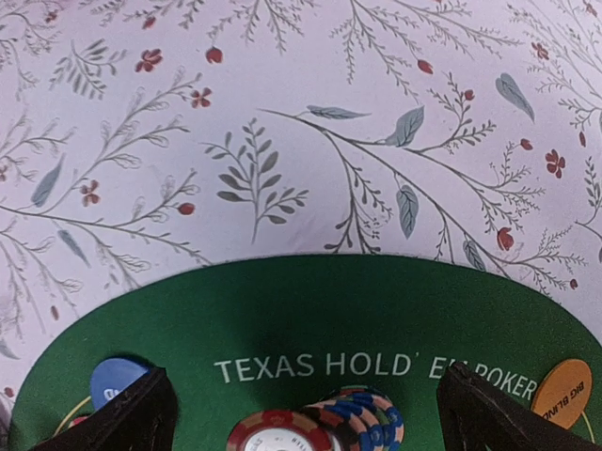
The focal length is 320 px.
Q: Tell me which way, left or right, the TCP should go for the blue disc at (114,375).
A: left
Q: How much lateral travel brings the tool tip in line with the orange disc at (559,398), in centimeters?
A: 14.1 to the right
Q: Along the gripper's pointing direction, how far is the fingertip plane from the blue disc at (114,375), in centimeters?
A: 1.9
